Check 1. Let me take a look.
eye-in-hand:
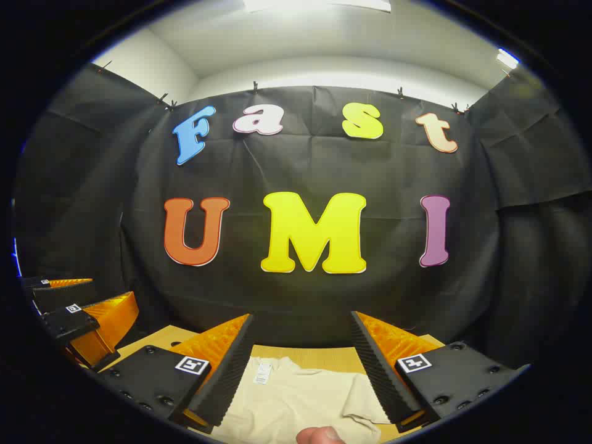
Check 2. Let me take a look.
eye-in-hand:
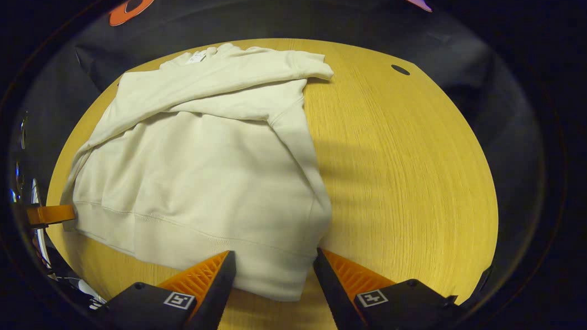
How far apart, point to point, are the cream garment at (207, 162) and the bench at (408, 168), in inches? 8.7 inches.
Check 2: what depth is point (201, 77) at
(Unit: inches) 9.8 inches.
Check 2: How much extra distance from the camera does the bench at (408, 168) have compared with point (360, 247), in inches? 1.9 inches.
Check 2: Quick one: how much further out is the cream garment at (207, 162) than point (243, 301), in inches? 2.3 inches.
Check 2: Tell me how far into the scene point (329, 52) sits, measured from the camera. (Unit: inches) 14.0 inches.
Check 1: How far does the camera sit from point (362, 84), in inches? 31.4 inches.
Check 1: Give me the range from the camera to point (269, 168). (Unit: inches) 28.3 inches.
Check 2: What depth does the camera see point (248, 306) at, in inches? 3.9 inches.
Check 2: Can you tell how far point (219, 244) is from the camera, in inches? 4.9 inches.
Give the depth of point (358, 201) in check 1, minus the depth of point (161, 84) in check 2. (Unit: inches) 16.8 inches.
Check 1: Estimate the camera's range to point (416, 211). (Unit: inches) 24.9 inches.
